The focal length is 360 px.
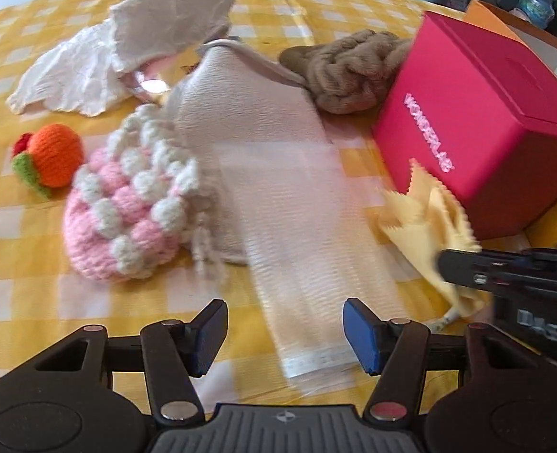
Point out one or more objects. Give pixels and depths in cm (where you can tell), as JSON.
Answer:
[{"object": "long white mesh cloth", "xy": [298, 209]}, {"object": "pink knitted pouch", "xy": [126, 213], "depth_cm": 16.6}]

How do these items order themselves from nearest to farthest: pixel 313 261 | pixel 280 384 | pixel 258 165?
pixel 280 384 < pixel 313 261 < pixel 258 165

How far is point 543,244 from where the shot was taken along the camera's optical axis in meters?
0.230

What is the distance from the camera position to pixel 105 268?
0.531ft

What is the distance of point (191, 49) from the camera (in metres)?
0.237

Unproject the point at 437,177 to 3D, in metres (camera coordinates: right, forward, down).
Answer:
(0.097, 0.201, -0.030)

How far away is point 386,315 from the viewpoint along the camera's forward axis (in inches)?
7.54

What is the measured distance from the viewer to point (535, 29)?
286 millimetres

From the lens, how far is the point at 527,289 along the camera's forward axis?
108 millimetres

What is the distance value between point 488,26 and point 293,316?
30.2 centimetres

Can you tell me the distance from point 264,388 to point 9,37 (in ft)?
1.513

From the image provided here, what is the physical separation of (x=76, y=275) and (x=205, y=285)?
0.075m

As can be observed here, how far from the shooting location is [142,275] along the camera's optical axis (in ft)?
0.580

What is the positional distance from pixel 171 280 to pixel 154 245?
0.026 meters

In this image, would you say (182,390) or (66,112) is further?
(66,112)

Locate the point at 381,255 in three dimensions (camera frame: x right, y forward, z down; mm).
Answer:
(64, 215, 18)

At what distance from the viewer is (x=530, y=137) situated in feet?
0.450

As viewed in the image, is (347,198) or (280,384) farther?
(347,198)
